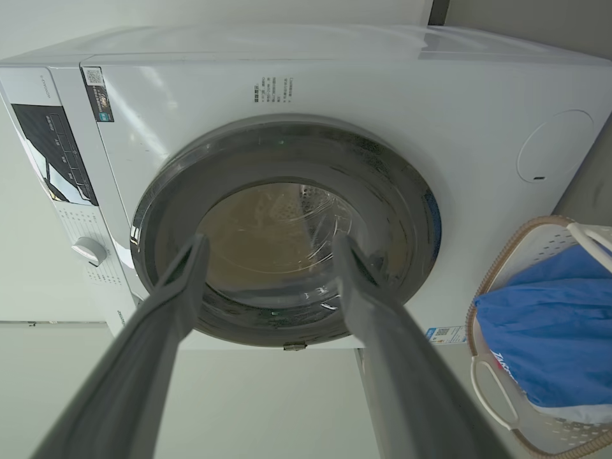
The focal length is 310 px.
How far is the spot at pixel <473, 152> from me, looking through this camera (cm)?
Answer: ~47.1 cm
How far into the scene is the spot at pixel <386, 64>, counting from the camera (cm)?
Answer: ~38.1 cm
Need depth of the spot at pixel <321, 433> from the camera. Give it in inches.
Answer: ~47.7 in
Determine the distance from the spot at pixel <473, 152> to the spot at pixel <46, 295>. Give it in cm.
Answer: ~178.6 cm
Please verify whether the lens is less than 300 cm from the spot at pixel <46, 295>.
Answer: Yes
